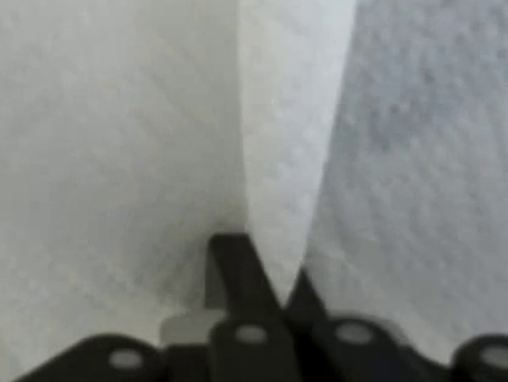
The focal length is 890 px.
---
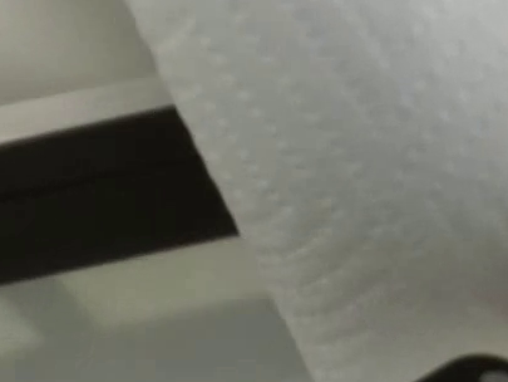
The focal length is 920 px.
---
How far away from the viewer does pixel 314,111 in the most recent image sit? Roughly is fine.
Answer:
Somewhere near 158 mm.
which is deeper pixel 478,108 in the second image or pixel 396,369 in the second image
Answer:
The more distant is pixel 396,369 in the second image.
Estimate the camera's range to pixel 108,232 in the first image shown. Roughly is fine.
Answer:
It's about 172 mm away.
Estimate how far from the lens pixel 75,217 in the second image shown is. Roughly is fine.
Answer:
I'd estimate 178 mm.
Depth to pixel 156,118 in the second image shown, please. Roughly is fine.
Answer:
Approximately 173 mm.
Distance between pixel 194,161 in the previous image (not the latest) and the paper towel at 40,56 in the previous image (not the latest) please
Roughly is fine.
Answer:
Roughly 34 mm in a straight line.
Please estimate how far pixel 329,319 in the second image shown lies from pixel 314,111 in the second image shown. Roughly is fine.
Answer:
40 mm
